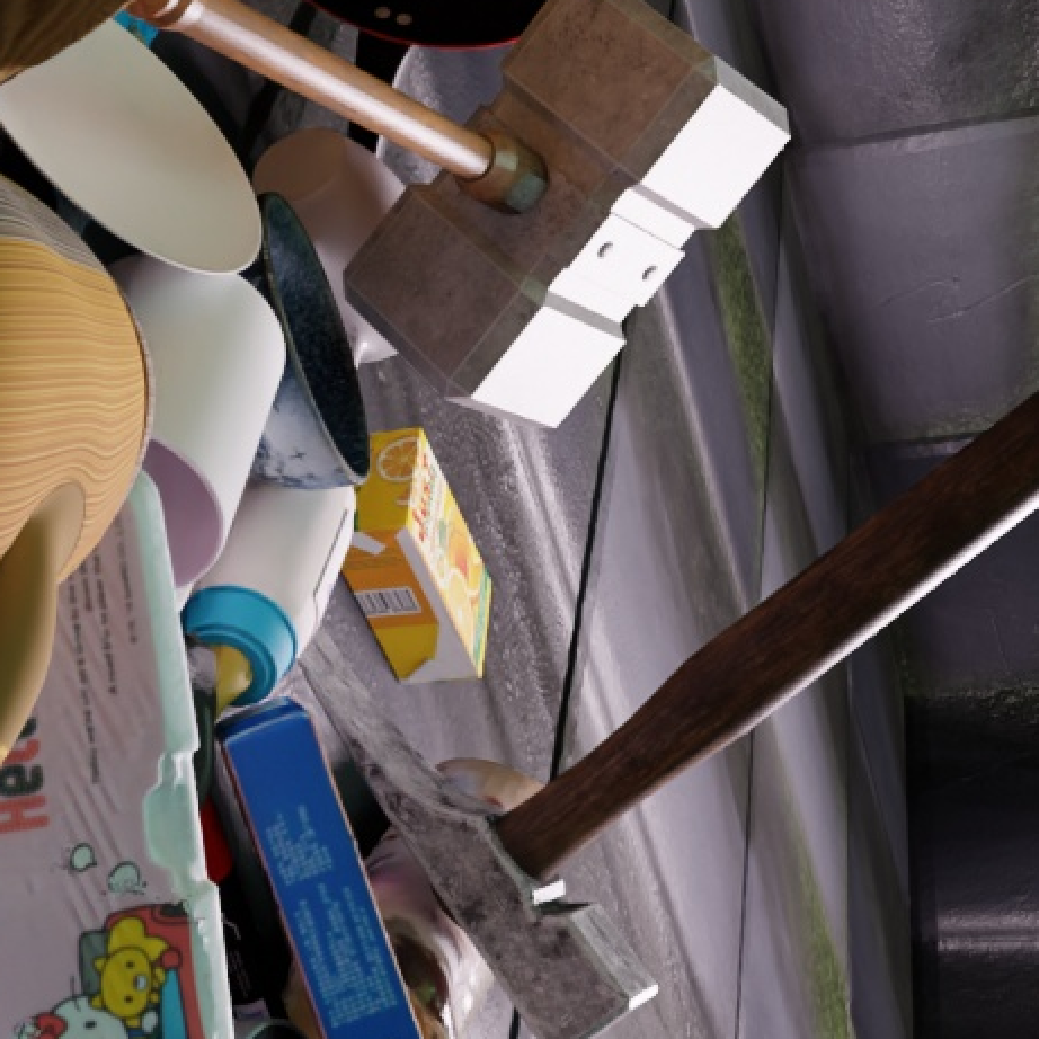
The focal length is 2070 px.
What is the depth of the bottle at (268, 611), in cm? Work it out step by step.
Edge pixels: (340, 487), (218, 711)
Real size ≈ 9.5 cm
Size in pixels = sqrt((340 - 218)^2 + (711 - 487)^2) = 255 px
Distance from the camera = focal length * real size / size in pixels = 2070 * 9.5 / 255 = 77.1 cm
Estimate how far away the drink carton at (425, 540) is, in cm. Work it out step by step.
Edge pixels: (372, 437), (480, 677)
Real size ≈ 12.3 cm
Size in pixels = sqrt((480 - 372)^2 + (677 - 437)^2) = 263 px
Distance from the camera = focal length * real size / size in pixels = 2070 * 12.3 / 263 = 96.8 cm
